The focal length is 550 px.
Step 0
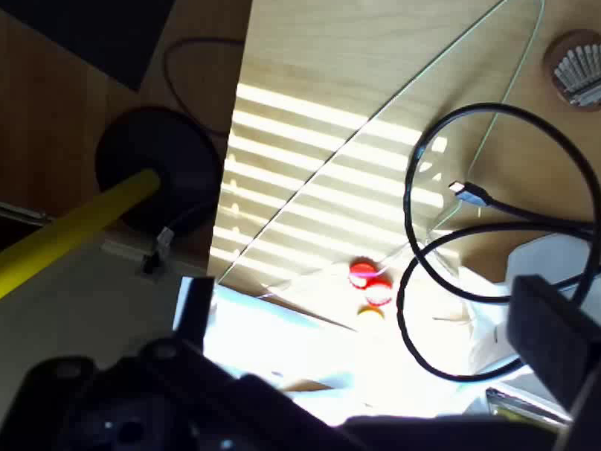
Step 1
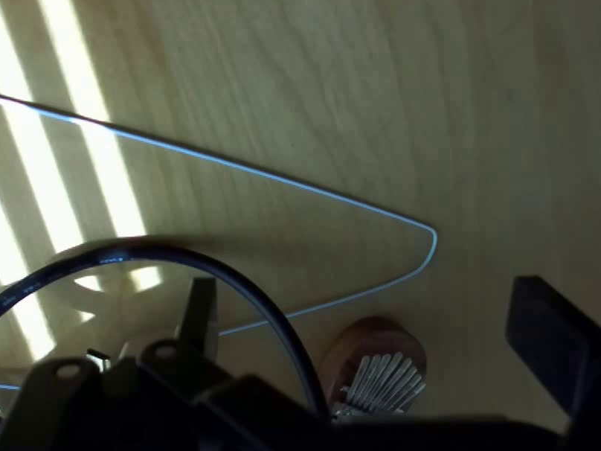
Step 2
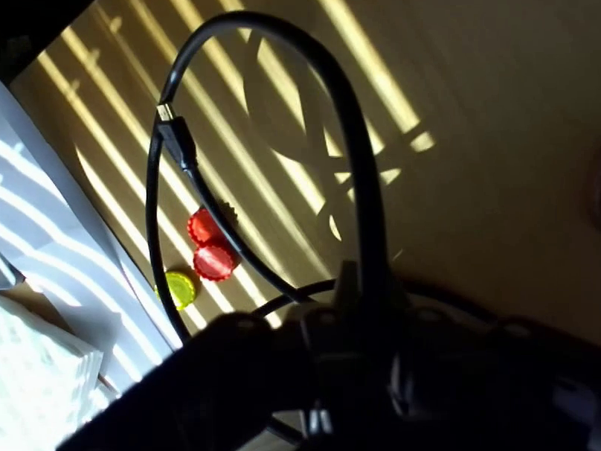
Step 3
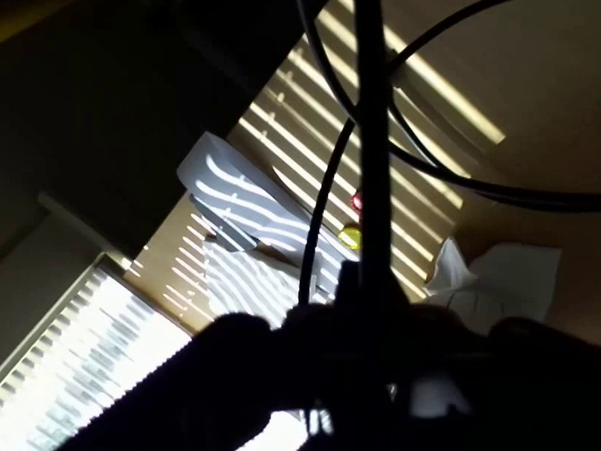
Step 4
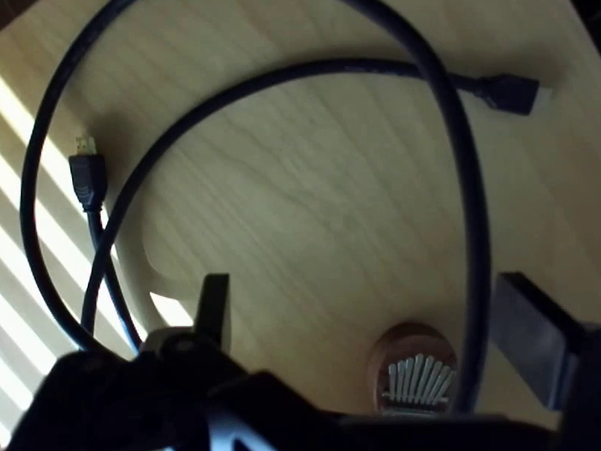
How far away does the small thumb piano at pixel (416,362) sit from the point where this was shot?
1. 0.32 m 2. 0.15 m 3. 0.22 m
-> 1.
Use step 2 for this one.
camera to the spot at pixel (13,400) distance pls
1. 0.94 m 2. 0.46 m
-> 2.
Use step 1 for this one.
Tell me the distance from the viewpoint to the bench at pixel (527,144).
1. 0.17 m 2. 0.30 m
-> 2.
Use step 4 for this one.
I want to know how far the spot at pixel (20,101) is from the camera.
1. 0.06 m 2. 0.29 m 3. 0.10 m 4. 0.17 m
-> 2.
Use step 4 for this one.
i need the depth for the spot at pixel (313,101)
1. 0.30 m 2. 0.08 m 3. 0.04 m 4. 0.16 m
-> 1.
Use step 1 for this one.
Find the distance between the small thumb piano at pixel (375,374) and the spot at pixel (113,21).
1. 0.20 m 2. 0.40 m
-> 1.
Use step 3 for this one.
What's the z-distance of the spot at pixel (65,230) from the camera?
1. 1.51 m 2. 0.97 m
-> 2.
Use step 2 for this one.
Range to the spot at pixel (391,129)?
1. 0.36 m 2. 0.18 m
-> 1.
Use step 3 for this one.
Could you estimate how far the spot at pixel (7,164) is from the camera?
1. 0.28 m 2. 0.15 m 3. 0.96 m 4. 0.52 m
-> 3.
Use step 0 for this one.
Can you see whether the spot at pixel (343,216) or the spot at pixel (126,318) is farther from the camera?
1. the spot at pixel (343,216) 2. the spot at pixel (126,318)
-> 2.
